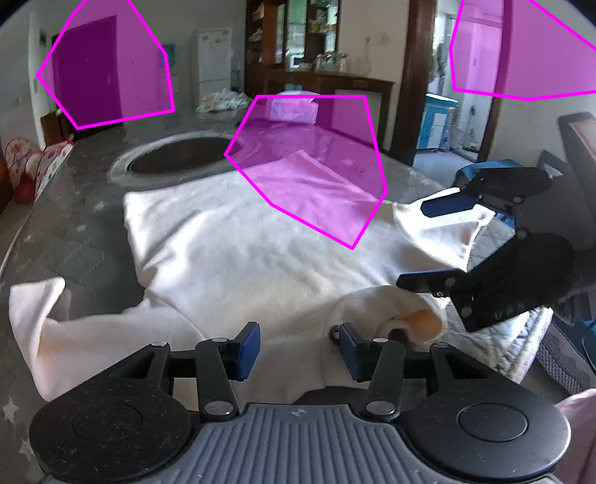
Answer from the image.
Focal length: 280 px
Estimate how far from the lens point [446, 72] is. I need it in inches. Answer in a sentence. The scene depth at point [446, 72] is 104.6 inches.
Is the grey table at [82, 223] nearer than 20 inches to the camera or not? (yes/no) Yes
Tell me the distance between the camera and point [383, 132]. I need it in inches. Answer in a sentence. Along the camera's viewing axis, point [383, 132] is 83.3 inches out.
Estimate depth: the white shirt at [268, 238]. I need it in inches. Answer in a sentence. The depth of the white shirt at [268, 238] is 10.3 inches.
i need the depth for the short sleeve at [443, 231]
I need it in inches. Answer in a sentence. The z-distance from the camera to the short sleeve at [443, 231] is 11.2 inches.
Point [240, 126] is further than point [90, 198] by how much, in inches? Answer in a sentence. The depth of point [240, 126] minus the depth of point [90, 198] comes out to 11.6 inches.
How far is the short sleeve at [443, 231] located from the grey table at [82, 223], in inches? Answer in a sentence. Measured point to point, the short sleeve at [443, 231] and the grey table at [82, 223] are 18.0 inches apart.
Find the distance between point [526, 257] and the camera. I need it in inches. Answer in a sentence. The range from the camera to point [526, 257] is 5.0 inches.
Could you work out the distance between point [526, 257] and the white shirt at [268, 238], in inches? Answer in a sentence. The distance separating point [526, 257] and the white shirt at [268, 238] is roughly 8.5 inches.
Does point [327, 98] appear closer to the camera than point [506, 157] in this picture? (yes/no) No
